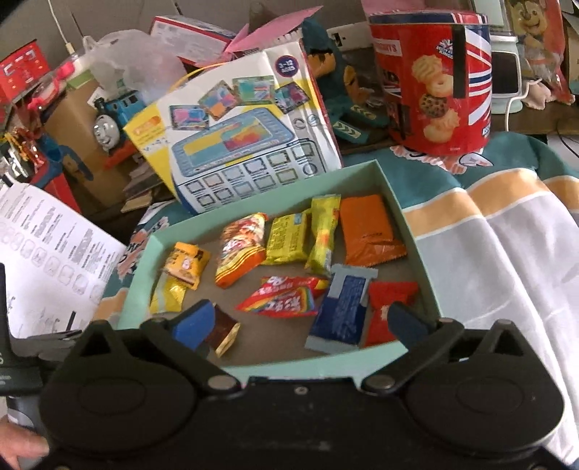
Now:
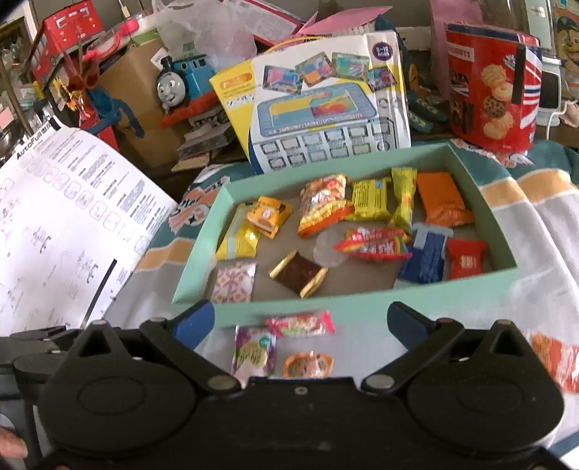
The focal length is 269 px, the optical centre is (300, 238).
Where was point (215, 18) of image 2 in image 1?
[138, 52]
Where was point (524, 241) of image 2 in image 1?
[472, 271]
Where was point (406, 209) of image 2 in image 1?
[322, 249]
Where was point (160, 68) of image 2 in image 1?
[96, 110]
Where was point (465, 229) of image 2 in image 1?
[393, 266]
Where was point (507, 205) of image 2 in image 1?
[451, 226]
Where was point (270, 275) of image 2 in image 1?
hidden
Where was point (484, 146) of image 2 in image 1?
[428, 151]
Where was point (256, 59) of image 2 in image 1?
[160, 100]
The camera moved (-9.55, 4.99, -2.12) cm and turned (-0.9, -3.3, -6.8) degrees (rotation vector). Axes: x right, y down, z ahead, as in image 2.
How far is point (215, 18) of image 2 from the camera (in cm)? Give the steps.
In image 1: (138, 52)
Lens distortion: too large to triangulate
Estimated depth ≈ 49.5 cm
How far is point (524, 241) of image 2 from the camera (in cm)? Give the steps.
In image 1: (472, 271)
Lens distortion: too large to triangulate
Estimated depth ≈ 25.9 cm
